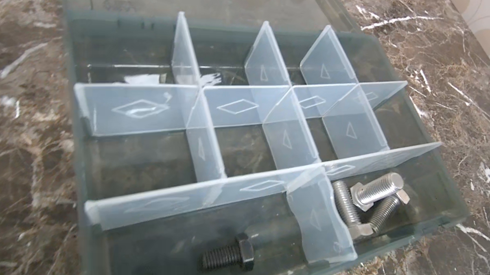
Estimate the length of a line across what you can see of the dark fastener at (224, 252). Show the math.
Physical size ≈ 3.3 cm
Edge pixels: (206, 252), (253, 252)
Size in the image = 253 - 206 = 47 px
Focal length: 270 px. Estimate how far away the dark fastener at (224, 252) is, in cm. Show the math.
Depth = focal length · physical size / size in the image = 270 · 3.3 / 47 = 19.0 cm
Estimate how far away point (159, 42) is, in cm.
22.2
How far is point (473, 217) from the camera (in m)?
0.320
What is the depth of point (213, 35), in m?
0.229
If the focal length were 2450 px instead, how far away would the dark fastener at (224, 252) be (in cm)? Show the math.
Depth = focal length · physical size / size in the image = 2450 · 3.3 / 47 = 172.0 cm
